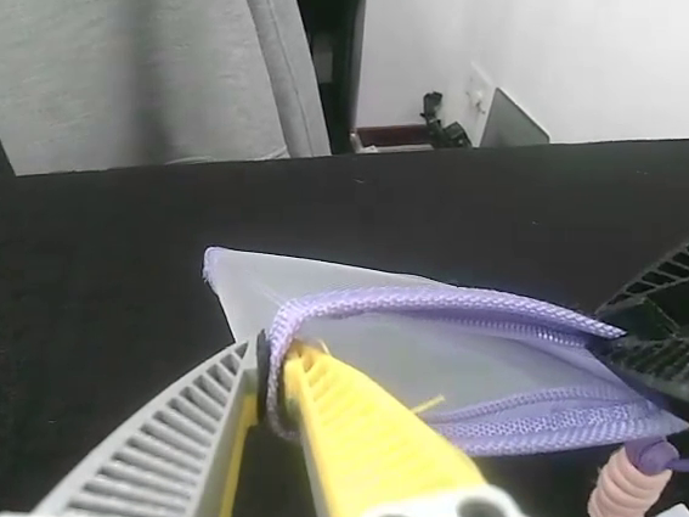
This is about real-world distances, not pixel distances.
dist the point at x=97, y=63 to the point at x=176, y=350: 363 mm
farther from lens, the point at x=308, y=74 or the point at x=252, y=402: the point at x=308, y=74
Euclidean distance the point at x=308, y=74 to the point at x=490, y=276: 416 mm
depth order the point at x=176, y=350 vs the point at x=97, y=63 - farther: the point at x=97, y=63
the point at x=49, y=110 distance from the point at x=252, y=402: 513 mm
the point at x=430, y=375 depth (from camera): 147 mm
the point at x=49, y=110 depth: 519 mm
